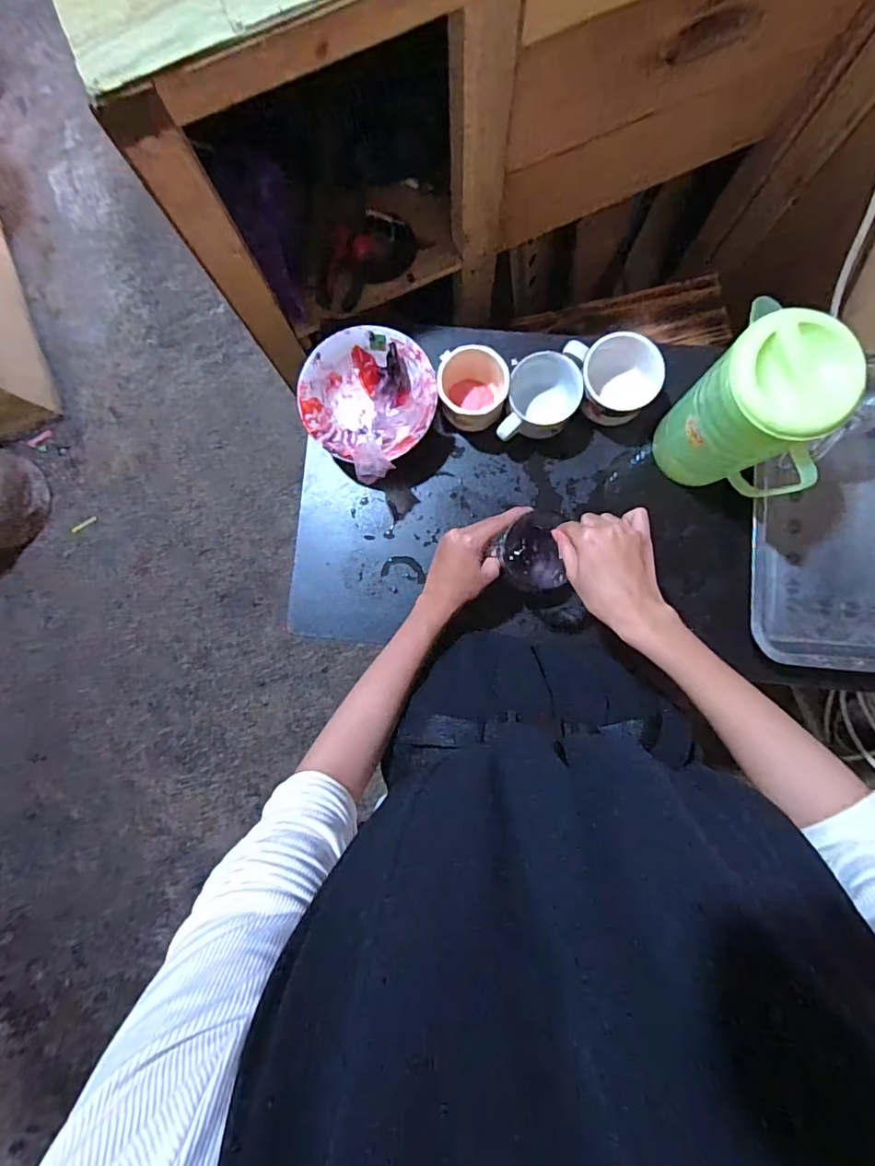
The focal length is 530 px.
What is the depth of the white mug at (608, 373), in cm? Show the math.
Edge pixels: (563, 353), (661, 353)
Physical span ≈ 11.2 cm
Apparent span = 661 - 563 = 98 px
Distance = focal length × physical span / apparent span = 530 × 11.2 / 98 = 60.6 cm
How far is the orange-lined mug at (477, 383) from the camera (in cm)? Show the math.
Edge pixels: (473, 344), (473, 433)
Physical span ≈ 10.2 cm
Apparent span = 433 - 344 = 89 px
Distance = focal length × physical span / apparent span = 530 × 10.2 / 89 = 60.7 cm
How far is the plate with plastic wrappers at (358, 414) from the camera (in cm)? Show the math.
Edge pixels: (414, 341), (323, 448)
Physical span ≈ 16.4 cm
Apparent span = √((414 - 323)² + (448 - 341)²) = 140 px
Distance = focal length × physical span / apparent span = 530 × 16.4 / 140 = 62.1 cm
